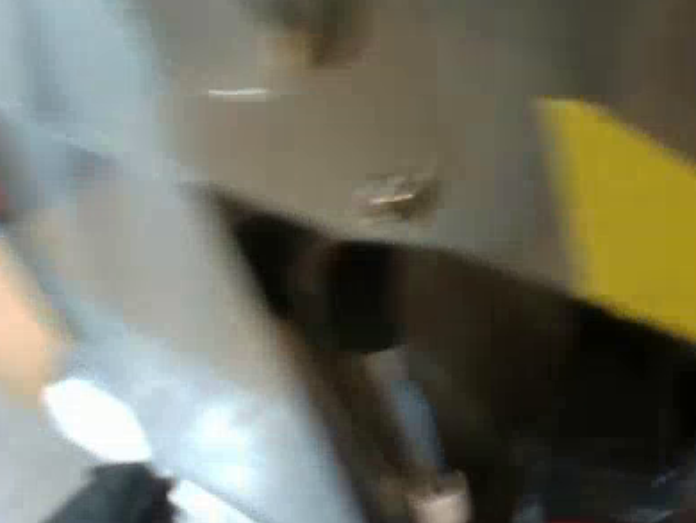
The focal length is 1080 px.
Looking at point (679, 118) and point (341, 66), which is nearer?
point (679, 118)

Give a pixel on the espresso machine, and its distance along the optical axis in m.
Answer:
(427,52), 0.167 m

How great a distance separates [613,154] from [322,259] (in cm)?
10.2

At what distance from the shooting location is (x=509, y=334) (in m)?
0.336

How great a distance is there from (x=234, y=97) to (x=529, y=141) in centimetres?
6.4

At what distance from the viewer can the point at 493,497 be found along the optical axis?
1.136 feet

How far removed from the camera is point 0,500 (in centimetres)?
40.3

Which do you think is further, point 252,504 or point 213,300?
point 252,504

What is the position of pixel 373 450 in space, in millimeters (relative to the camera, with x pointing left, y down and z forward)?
(-7, 53, 300)

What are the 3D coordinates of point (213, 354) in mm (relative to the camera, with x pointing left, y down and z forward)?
(37, 26, 299)

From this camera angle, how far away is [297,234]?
0.803 feet

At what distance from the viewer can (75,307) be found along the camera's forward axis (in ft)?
1.133

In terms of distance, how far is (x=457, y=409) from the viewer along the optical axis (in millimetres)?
324

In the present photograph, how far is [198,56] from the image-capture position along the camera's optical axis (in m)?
0.202

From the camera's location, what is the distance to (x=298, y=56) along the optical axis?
0.599ft

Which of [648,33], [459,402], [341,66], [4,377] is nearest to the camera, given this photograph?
[648,33]

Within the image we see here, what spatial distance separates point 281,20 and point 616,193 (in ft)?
0.189

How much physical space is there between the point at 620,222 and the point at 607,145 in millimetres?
14
